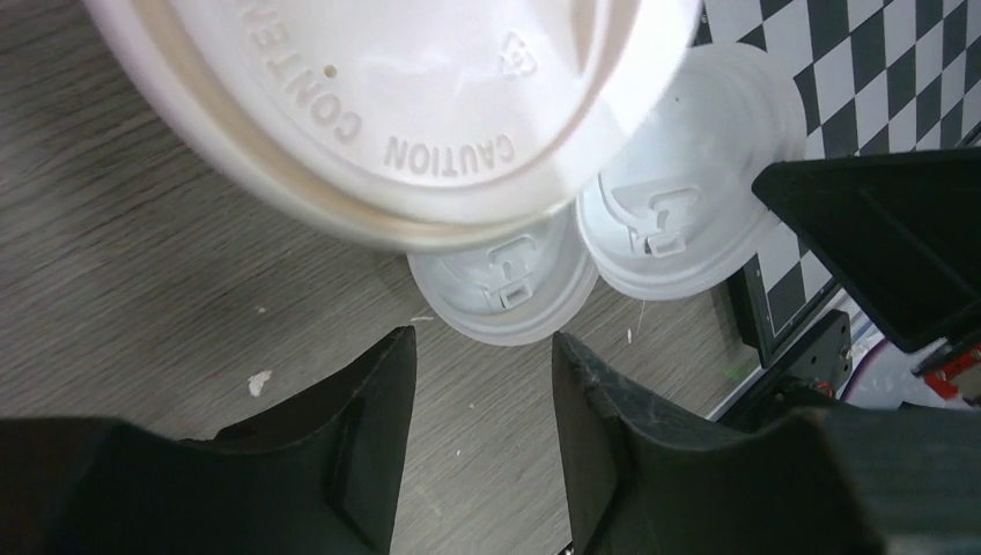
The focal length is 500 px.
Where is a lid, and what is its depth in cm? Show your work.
Position in the image: (676, 222)
Opposite edges: (617, 289), (782, 75)
Size in pixels = √((782 - 617)² + (289 - 75)²) = 270 px
Real size ≈ 9.4 cm
Depth = focal length · real size / size in pixels = 500 · 9.4 / 270 = 17.4 cm
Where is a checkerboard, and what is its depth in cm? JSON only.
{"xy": [880, 57], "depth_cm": 29.8}
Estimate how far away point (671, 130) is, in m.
0.178
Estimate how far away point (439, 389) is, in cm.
21.9
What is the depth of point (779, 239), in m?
0.290
